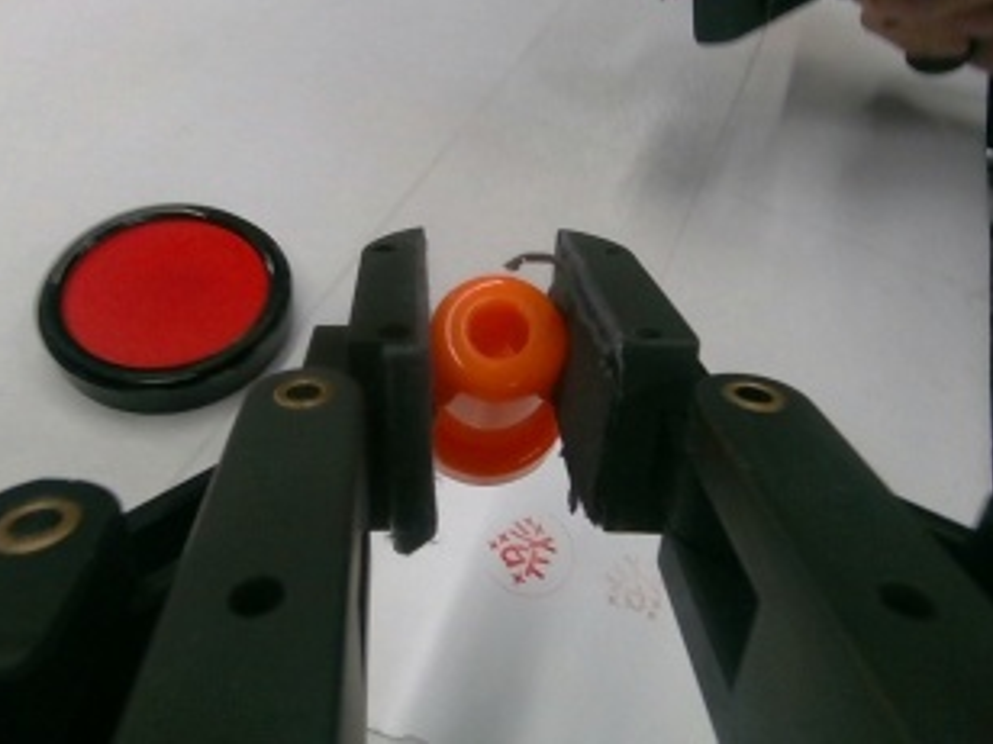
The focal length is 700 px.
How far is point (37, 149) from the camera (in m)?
0.24
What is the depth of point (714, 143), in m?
0.29
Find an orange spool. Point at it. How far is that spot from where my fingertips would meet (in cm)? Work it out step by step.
Where the fingertips would meet: pixel (472, 327), depth ≈ 10.8 cm
Orange spool: pixel (494, 317), depth ≈ 10.3 cm
Ahead = object depth - fingertip depth = 10.3 - 10.8 = -0.5 cm
Right of the fingertips ≈ 0.3 cm
Down from the fingertips ≈ -0.1 cm
Straight-line distance = sqrt(ahead^2 + right^2 + down^2) = sqrt((-0.5)^2 + 0.3^2 + (-0.1)^2) = 0.6 cm
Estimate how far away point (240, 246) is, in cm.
20.8
